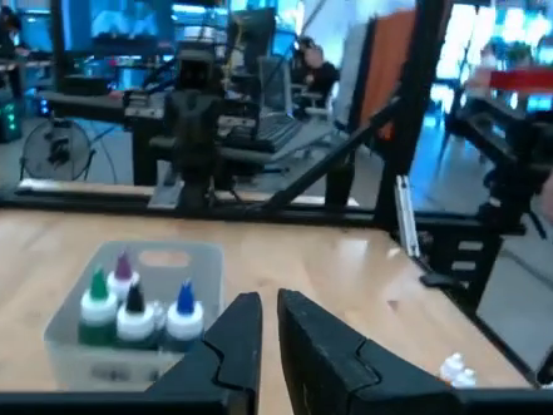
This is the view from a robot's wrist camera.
from the camera's view, the small pale-grey rectangular plastic bin near (92, 369) is, relative to the blue-tipped bottle near (187, 314), on the left.
On the horizontal axis of the image, the green-tipped bottle near (100, 302) is positioned relative to the gripper on the left.
The small pale-grey rectangular plastic bin near (92, 369) is the target; the vertical direction the green-tipped bottle near (100, 302) needs to travel in the image is down.
